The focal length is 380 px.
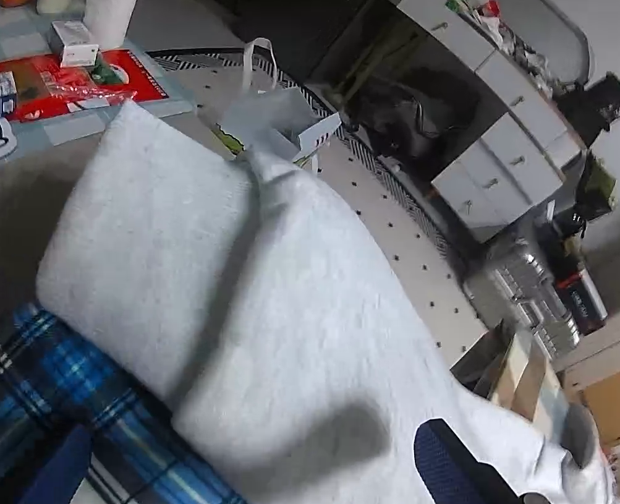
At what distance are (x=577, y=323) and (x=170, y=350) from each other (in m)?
1.397

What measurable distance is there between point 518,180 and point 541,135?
7.80 inches

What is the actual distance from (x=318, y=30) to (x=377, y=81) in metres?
0.328

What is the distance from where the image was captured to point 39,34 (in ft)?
1.344

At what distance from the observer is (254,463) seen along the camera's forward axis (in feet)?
0.313

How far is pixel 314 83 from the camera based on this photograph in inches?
63.10

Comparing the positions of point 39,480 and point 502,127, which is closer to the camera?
point 39,480

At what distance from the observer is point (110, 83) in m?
0.431

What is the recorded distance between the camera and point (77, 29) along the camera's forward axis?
412 millimetres

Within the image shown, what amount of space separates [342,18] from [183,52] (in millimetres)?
628

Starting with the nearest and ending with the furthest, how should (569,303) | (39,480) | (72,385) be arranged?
(39,480), (72,385), (569,303)

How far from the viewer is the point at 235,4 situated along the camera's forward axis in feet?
5.174

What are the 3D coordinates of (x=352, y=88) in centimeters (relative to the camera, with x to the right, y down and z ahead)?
(20.6, -72.9, 159.1)

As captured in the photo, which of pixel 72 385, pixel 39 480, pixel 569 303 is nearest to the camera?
pixel 39 480

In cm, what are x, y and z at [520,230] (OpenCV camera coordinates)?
(75.2, -10.6, 122.2)

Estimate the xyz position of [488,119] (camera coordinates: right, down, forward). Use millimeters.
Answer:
(683, -521, 1282)

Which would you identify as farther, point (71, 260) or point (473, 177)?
point (473, 177)

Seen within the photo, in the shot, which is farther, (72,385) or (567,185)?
(567,185)

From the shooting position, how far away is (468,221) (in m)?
1.420

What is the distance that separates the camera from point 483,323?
4.242ft

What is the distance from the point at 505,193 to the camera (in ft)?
4.267

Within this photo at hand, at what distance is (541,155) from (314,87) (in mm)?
980

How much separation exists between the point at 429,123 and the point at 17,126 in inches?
57.00
